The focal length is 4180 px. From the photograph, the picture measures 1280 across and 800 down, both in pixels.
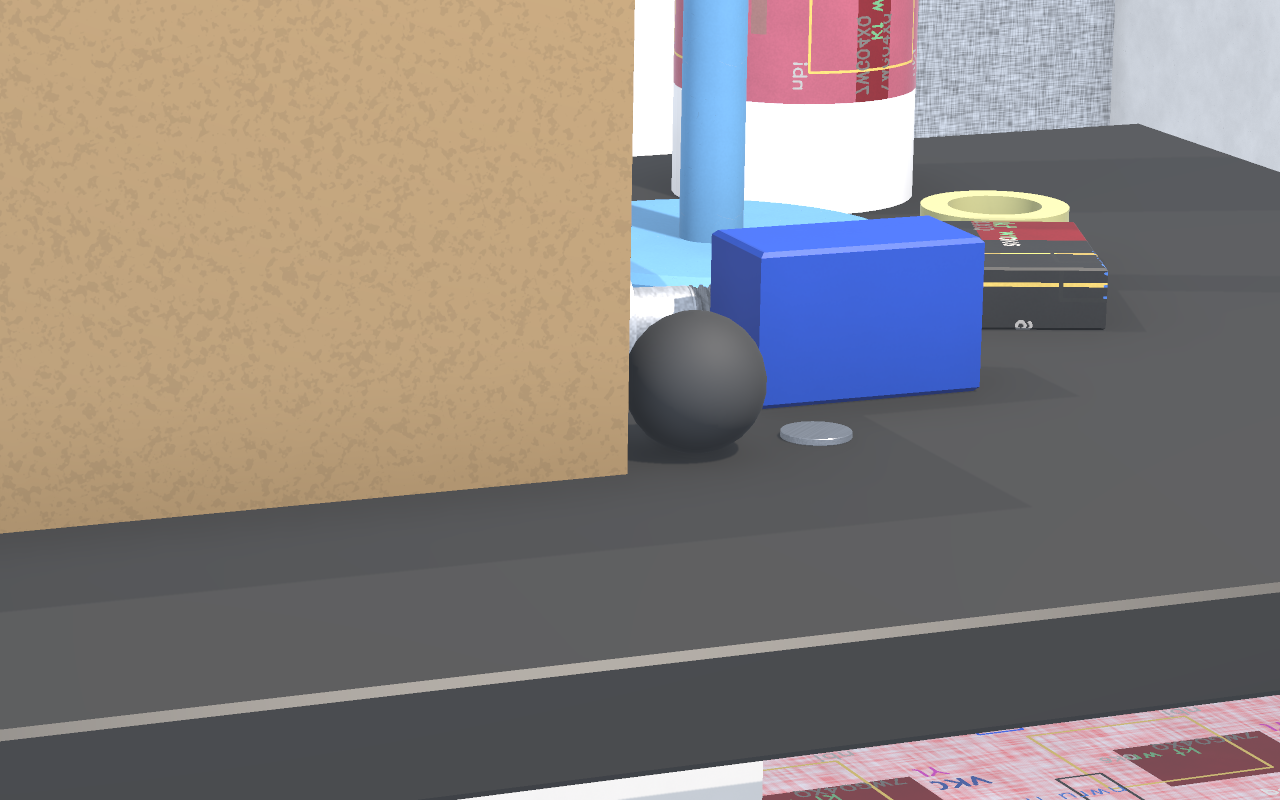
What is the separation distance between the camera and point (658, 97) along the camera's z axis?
1986 millimetres

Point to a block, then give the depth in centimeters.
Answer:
[855, 306], 121.5 centimeters

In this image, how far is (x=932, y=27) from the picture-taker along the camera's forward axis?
5158 mm

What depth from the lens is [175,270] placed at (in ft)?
3.531

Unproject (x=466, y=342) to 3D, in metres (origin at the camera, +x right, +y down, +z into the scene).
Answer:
(-0.046, -0.015, 1.113)

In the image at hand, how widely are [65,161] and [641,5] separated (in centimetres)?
93.3

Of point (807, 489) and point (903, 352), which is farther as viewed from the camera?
point (903, 352)

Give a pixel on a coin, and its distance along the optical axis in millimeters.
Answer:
(816,433), 1179 millimeters

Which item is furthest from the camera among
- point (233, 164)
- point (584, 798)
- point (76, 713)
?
point (584, 798)

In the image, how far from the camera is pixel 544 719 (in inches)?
38.36

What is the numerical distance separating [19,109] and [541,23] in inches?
5.58

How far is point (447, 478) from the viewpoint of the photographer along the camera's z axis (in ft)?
3.675

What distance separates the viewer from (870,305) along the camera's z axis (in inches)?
47.92

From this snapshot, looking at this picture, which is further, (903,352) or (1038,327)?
(1038,327)

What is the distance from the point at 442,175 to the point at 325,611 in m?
0.142

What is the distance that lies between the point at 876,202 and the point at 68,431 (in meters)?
0.487

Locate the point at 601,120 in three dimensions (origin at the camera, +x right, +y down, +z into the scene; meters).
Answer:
(-0.010, -0.074, 1.113)

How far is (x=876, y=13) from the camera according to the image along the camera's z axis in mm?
1477

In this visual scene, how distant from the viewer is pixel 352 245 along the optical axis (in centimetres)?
109.4
